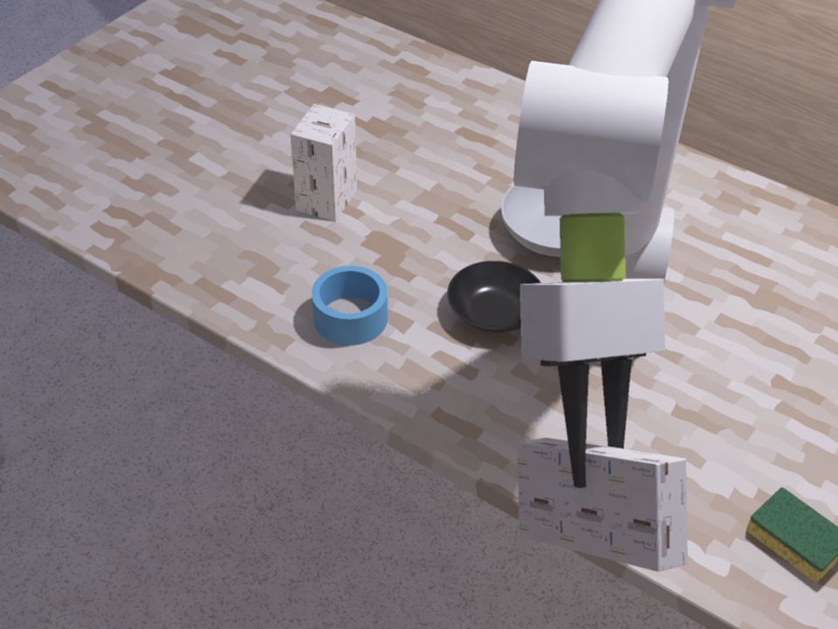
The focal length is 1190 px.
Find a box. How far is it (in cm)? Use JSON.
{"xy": [324, 162], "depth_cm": 159.0}
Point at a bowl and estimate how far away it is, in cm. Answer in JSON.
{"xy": [490, 294], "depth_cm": 155.8}
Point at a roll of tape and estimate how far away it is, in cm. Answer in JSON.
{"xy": [351, 322], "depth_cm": 146.8}
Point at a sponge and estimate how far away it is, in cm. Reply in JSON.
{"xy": [796, 534], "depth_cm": 127.7}
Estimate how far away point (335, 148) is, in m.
1.580
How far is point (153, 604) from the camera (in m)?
2.163
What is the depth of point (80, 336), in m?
2.624
